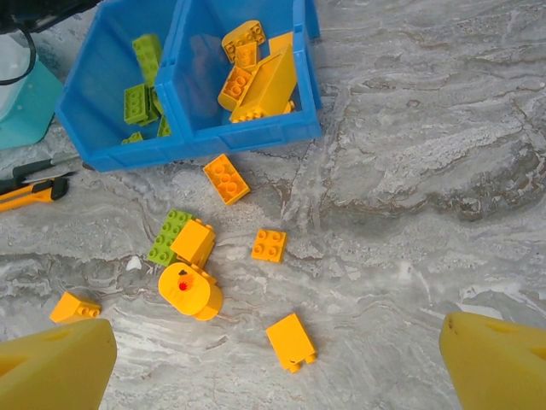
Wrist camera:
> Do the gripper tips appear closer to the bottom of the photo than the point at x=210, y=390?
no
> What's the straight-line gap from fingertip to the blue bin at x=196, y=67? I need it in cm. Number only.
38.5
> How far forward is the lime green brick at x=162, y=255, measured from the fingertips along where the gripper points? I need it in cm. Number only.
23.8
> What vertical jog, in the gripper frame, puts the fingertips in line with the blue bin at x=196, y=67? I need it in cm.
up 5.1
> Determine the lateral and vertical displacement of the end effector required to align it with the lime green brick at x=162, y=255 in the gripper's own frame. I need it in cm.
left 12.3 / down 13.4
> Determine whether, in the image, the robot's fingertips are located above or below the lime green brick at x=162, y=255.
below
